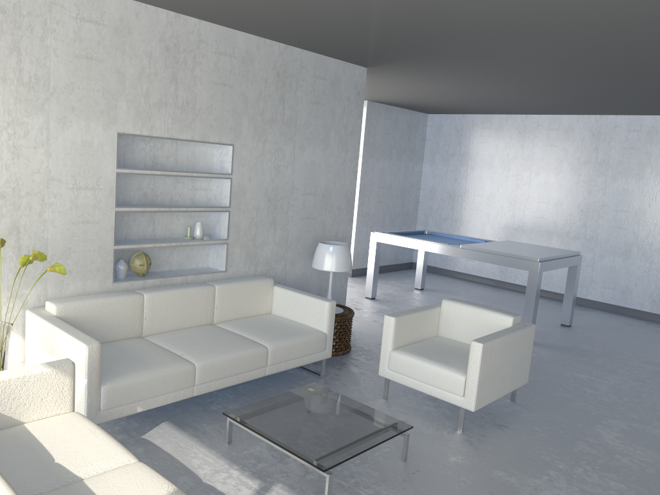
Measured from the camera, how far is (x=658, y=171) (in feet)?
22.7

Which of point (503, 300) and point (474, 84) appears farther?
point (503, 300)

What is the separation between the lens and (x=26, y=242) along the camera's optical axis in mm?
3354

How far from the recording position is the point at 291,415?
10.4ft

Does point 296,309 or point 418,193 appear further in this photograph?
point 418,193

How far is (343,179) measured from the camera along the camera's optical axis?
5.33m

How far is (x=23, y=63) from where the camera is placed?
3191 millimetres

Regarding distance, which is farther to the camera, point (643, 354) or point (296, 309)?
point (643, 354)

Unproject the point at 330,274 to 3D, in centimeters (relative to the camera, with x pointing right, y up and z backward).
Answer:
(0, -23, -489)

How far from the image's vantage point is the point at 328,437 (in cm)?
296

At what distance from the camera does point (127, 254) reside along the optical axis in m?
4.07

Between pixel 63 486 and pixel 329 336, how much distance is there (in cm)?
239

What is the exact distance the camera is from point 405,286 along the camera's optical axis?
7.94m

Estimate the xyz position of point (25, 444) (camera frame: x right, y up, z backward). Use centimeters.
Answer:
(-122, -79, -228)

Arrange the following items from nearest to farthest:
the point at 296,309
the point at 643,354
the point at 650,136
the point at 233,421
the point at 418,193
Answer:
the point at 233,421
the point at 296,309
the point at 643,354
the point at 650,136
the point at 418,193

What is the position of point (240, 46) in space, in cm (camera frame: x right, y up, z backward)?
(-66, 149, -424)

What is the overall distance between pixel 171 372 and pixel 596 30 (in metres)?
3.18

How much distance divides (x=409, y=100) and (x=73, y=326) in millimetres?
5387

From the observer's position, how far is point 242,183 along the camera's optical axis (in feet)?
14.6

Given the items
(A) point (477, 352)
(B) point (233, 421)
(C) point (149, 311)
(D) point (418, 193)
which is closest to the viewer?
(B) point (233, 421)

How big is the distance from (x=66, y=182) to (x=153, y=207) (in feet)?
2.01

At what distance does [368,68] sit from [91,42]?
2.66 m

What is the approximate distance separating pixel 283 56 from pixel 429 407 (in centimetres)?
290
